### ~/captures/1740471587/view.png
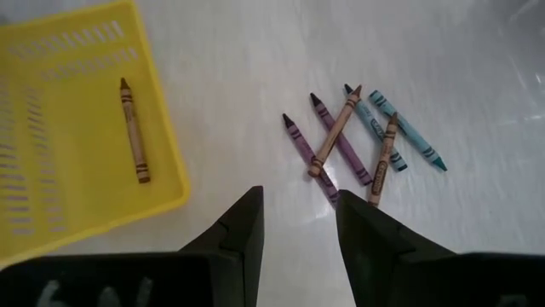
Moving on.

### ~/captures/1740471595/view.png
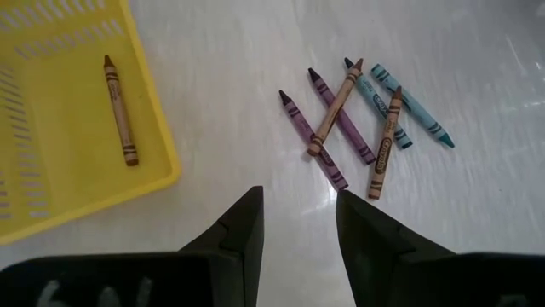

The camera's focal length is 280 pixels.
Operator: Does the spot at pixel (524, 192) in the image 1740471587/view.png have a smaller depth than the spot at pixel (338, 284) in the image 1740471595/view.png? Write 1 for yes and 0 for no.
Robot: 0
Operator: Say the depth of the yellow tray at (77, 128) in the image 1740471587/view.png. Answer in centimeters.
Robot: 22.9 cm
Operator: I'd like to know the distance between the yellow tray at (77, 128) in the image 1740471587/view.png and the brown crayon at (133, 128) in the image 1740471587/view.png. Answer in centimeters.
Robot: 5.1 cm
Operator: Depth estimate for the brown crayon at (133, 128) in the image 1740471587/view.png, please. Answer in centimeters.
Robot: 22.4 cm
